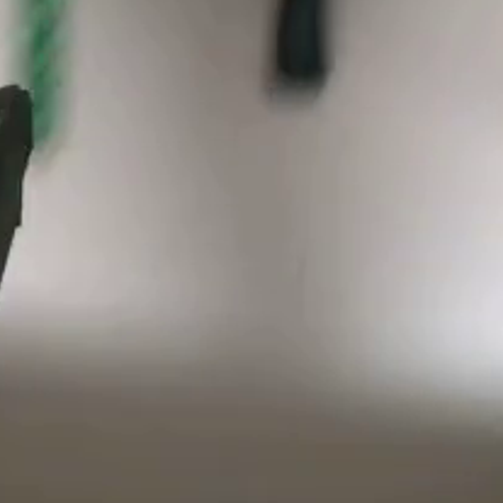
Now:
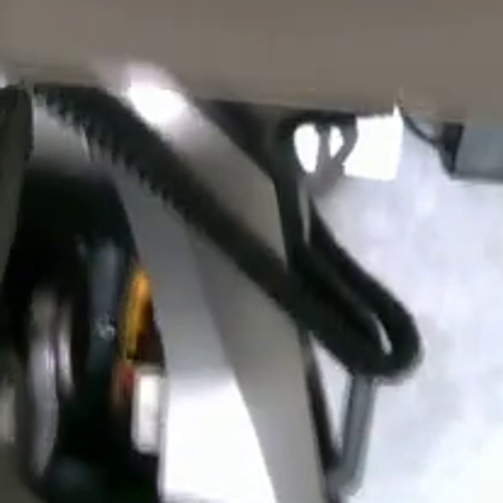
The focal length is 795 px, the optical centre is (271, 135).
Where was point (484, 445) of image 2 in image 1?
out of view
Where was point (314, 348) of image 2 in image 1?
out of view
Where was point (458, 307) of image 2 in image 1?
out of view
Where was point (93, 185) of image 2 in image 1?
out of view
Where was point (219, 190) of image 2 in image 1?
out of view
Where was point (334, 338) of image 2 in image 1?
out of view
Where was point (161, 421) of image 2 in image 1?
out of view
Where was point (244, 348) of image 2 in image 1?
out of view
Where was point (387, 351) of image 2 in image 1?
out of view
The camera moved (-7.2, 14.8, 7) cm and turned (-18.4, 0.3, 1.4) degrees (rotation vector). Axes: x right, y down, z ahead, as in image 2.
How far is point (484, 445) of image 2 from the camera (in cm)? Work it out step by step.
In image 1: out of view, so can't triangulate
Estimated depth: about 88.5 cm
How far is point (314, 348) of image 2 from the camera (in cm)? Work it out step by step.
In image 1: out of view, so can't triangulate
Estimated depth: about 52.6 cm
